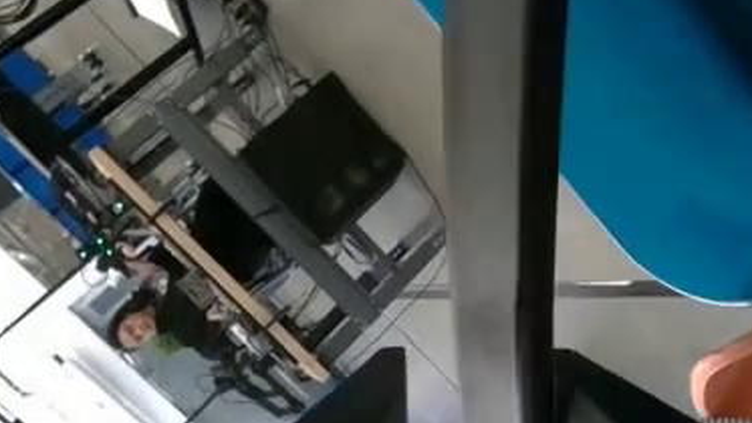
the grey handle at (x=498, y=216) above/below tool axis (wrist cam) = 1.3 inches up
